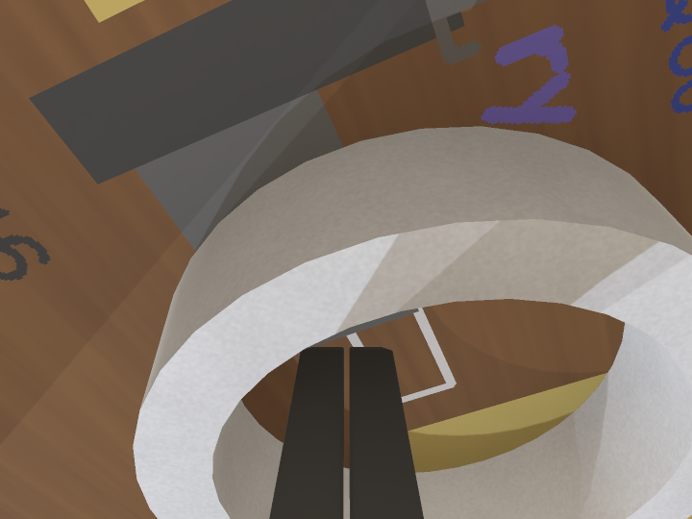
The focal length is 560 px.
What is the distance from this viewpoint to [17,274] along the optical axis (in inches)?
3.57

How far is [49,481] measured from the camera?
12.6 cm

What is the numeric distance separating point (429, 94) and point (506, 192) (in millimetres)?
20

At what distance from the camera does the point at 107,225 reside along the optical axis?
0.086 metres

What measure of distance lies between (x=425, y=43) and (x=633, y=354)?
7.0 cm

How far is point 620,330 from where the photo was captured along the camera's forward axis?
106 millimetres

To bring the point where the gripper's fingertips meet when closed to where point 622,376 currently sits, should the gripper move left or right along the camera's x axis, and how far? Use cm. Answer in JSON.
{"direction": "right", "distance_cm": 5.4}

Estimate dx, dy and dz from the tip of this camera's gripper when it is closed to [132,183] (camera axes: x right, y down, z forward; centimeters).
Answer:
(-3.1, -2.8, -0.7)

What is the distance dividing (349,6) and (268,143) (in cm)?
2.1

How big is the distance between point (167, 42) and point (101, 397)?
0.072m

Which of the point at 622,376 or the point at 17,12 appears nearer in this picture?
the point at 17,12

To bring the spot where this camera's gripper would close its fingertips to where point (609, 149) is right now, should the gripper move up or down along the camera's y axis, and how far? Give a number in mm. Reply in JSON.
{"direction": "up", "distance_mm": 33}

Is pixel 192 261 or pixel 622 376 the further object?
pixel 622 376

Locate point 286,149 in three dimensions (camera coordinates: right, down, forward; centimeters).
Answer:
(-0.8, -1.6, 8.0)

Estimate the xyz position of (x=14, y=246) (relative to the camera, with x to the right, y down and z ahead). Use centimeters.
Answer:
(-5.2, -0.2, 8.7)

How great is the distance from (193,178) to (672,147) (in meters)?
0.071

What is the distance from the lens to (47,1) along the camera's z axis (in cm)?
6.7

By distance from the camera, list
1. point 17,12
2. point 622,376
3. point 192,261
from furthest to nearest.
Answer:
point 622,376 → point 192,261 → point 17,12

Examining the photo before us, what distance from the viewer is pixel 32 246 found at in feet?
0.287

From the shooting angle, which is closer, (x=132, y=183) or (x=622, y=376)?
(x=132, y=183)

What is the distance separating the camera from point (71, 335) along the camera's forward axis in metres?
0.100

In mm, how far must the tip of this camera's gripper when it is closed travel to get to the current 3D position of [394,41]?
48

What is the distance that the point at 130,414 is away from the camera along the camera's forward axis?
0.373ft

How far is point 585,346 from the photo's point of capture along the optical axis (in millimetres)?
109

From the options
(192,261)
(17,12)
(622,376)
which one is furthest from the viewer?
(622,376)

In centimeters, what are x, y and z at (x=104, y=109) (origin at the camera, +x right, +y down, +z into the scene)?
(-3.2, -2.0, 7.5)
